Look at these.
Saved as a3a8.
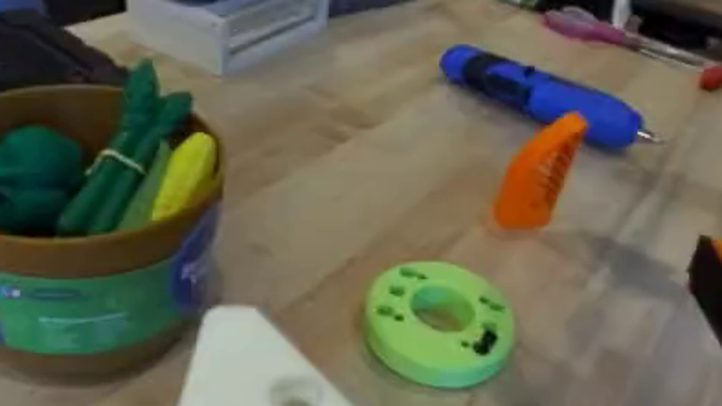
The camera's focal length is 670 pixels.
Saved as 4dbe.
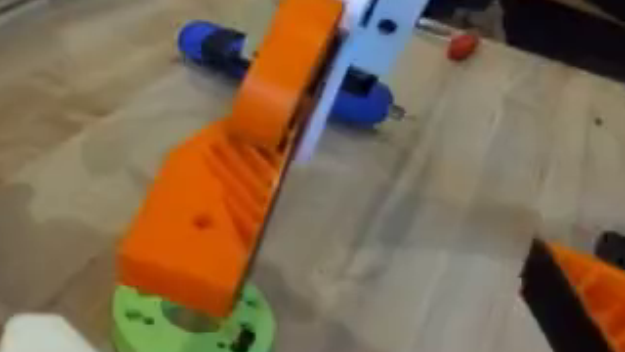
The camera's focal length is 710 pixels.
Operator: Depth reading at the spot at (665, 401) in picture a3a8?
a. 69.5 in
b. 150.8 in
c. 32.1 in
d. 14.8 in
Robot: d
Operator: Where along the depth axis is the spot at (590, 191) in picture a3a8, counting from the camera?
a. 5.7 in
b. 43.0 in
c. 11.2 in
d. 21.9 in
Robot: d
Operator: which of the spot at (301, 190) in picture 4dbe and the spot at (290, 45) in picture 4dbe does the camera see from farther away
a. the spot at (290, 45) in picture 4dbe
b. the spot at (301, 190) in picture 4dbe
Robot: b
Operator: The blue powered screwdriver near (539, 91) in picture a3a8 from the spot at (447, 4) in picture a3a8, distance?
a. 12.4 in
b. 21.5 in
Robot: a
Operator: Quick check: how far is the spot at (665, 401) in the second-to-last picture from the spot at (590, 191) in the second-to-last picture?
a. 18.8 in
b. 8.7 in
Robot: b
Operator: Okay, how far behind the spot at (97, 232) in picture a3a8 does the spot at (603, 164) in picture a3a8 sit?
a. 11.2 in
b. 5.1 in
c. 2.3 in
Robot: a
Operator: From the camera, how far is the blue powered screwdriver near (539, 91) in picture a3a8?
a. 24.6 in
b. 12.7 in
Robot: a
